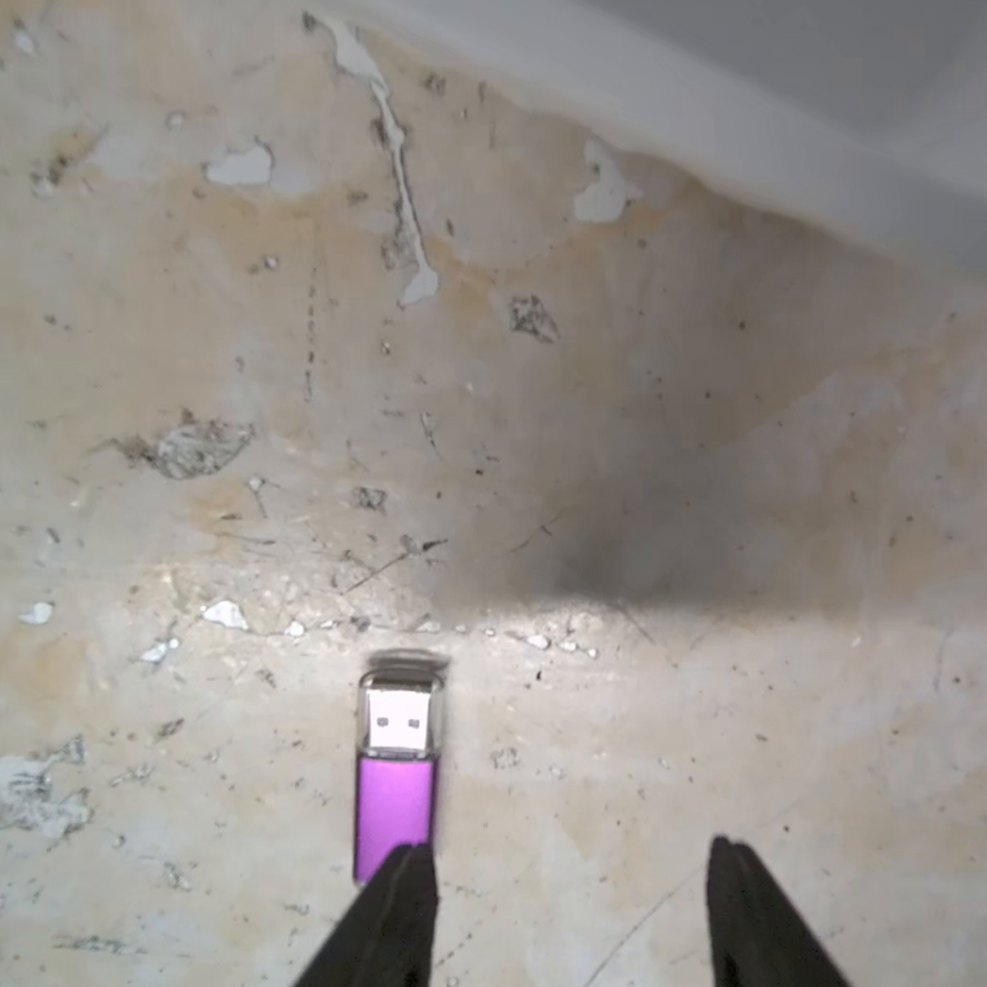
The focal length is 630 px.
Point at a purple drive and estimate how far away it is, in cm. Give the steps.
Location: (402, 691)
Edge pixels: (356, 771), (435, 774)
Size in the image = √((435 − 356)² + (774 − 771)²) = 79 px
Real size ≈ 1.6 cm
Distance from the camera = focal length × real size / size in the image = 630 × 1.6 / 79 = 12.8 cm
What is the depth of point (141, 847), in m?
0.140
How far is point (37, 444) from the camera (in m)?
0.112
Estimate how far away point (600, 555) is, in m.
0.128
